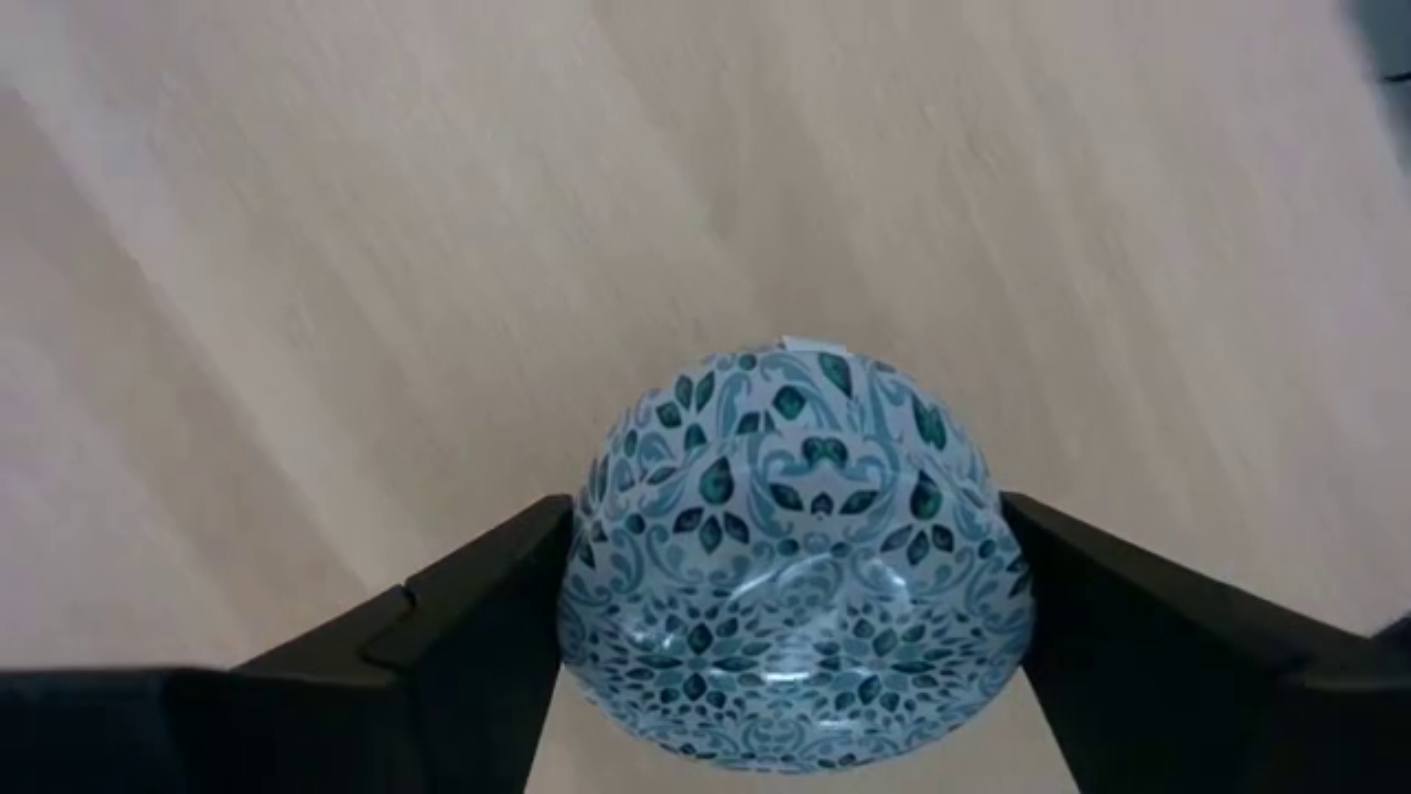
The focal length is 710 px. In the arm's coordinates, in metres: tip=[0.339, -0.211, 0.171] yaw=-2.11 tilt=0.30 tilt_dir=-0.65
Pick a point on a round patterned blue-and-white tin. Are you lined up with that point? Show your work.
Round patterned blue-and-white tin: pixel (790, 556)
Where the gripper would land: (778, 521)
Offset right in the image ~ -0.002 m
Offset up in the image ~ 0.002 m
Image right, in the arm's axes = (cos(yaw), sin(yaw)) = (cos(-2.11), sin(-2.11)) = (-0.513, -0.858)
Image up, in the arm's axes = (-sin(yaw), cos(yaw)) = (0.858, -0.513)
Move = offset right * image right + offset up * image up = -0.002 * (-0.513, -0.858) + 0.002 * (0.858, -0.513) = (0.003, 0.001) m
New position = tip + move = (0.339, -0.211) + (0.003, 0.001) = (0.342, -0.210) m
Length of the move = sqrt(0.003**2 + 0.001**2) = 0.003 m
Lined up (within 0.02 m)? 0.003 < 0.02, so yes
